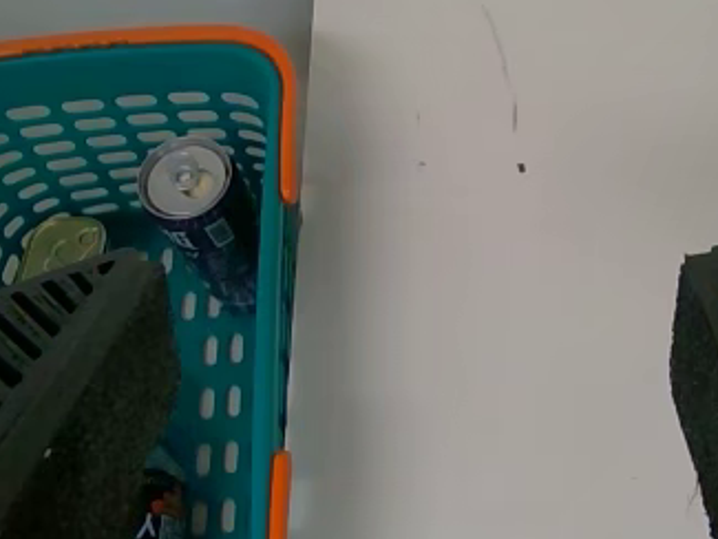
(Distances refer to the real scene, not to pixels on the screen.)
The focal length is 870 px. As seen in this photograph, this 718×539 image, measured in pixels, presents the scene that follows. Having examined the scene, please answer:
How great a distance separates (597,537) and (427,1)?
33.6 centimetres

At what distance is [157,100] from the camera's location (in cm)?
55.2

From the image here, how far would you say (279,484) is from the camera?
38.0cm

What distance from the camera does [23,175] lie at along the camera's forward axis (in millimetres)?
611

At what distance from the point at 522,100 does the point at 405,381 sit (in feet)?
0.597

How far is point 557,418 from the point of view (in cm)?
43.4

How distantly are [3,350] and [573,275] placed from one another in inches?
15.40

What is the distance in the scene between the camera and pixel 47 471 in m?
0.089

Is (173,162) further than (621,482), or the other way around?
(173,162)

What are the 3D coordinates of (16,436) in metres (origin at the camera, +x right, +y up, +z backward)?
(-0.032, -0.016, -0.090)

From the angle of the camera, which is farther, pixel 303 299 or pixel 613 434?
pixel 303 299

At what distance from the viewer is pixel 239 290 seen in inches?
23.16

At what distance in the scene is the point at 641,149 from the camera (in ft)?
1.579

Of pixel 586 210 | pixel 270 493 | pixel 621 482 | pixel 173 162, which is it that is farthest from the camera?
pixel 173 162

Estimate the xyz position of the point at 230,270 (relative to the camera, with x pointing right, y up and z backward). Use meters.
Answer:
(-0.078, 0.000, -0.555)

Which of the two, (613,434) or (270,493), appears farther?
(613,434)

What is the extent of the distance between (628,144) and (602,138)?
16 millimetres

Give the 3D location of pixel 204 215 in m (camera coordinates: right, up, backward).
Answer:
(-0.085, 0.031, -0.497)

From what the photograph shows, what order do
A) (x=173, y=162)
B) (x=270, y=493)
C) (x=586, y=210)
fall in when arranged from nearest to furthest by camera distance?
(x=270, y=493) < (x=586, y=210) < (x=173, y=162)

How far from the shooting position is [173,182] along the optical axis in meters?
0.507

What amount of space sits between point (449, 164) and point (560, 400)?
0.150 meters

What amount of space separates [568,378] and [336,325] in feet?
0.413

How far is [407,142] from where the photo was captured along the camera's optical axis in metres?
0.508
